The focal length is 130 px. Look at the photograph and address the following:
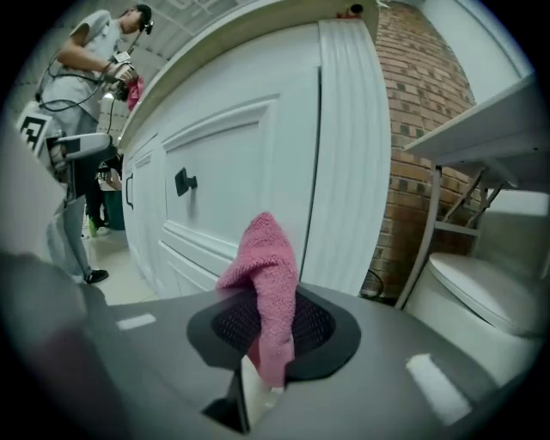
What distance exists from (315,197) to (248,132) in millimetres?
83

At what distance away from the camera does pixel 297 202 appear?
0.095 m

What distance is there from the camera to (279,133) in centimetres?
9.1

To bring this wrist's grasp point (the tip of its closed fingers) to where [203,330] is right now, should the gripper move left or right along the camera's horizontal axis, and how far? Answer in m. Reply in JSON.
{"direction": "left", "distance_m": 0.023}

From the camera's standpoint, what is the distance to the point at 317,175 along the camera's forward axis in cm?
8.6

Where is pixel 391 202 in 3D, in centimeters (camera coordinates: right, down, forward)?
(46.9, -6.6, 42.8)

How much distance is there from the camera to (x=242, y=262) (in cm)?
8.5

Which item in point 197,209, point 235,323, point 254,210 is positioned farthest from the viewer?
point 197,209

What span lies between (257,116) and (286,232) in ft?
0.339

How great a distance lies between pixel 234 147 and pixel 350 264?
0.467 feet

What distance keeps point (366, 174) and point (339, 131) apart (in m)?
0.035

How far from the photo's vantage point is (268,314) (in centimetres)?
7.8

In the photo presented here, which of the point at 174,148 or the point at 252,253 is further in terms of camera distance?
the point at 174,148

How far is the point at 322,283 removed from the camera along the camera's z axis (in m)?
0.097

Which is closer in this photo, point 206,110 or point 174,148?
point 206,110

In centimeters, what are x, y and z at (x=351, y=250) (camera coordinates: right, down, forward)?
(5.3, 2.3, 8.5)

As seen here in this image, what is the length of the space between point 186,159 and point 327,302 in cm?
21.3

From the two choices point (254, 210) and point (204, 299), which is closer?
point (204, 299)

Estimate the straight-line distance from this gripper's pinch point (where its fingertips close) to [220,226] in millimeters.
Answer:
77

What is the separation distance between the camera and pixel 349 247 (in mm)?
85

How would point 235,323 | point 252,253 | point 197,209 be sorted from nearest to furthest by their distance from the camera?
point 235,323 < point 252,253 < point 197,209

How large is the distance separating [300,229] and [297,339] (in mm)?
88

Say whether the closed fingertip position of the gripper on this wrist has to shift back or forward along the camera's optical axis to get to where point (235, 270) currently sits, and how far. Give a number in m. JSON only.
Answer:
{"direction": "back", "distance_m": 0.021}

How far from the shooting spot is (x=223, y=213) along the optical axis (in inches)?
5.15

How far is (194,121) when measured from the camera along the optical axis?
0.126 m

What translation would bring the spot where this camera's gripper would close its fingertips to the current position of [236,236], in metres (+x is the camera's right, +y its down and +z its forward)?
(-0.034, -0.034, 0.022)

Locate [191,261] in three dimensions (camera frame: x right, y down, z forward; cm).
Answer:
(-13.0, 6.5, 17.1)
